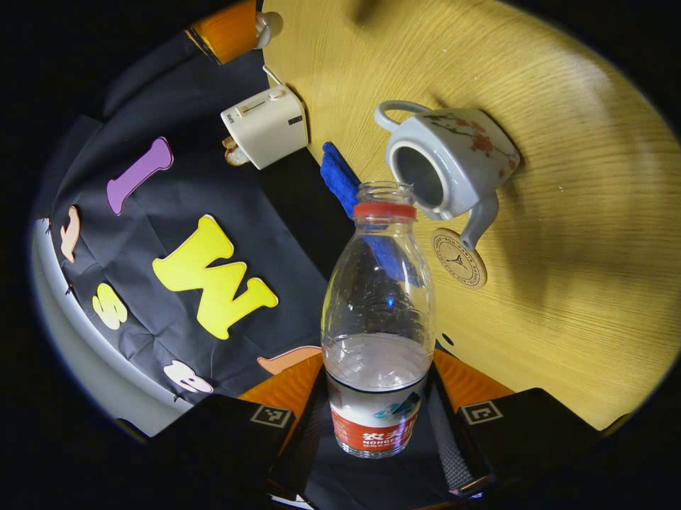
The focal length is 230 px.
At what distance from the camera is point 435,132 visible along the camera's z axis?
9.0 centimetres

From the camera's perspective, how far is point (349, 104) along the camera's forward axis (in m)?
0.280

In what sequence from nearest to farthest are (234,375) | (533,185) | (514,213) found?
1. (533,185)
2. (514,213)
3. (234,375)

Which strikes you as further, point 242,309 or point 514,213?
point 242,309

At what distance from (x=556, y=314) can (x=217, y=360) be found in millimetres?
902

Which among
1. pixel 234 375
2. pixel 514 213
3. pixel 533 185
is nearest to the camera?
pixel 533 185

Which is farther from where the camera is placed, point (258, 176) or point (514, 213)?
point (258, 176)

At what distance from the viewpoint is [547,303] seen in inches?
6.35

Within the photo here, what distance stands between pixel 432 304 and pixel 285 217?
51.9cm

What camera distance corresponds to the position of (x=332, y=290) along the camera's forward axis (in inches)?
3.98

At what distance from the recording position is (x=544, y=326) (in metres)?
0.182

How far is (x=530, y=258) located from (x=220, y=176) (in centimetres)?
67.1

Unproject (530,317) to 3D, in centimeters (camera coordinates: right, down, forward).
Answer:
(24.0, 9.4, 20.2)

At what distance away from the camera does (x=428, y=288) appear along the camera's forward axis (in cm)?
9.5

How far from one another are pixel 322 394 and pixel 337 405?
1.0 cm

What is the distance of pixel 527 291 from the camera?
0.188 m

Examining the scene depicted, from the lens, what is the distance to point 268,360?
0.642 metres

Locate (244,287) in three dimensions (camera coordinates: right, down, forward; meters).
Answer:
(-0.272, 0.099, 0.585)

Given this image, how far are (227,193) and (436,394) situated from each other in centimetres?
62.4

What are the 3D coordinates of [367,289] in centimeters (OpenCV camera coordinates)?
(1.1, 1.6, 9.1)

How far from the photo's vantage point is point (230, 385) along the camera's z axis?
2.153 ft

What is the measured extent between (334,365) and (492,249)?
220 millimetres
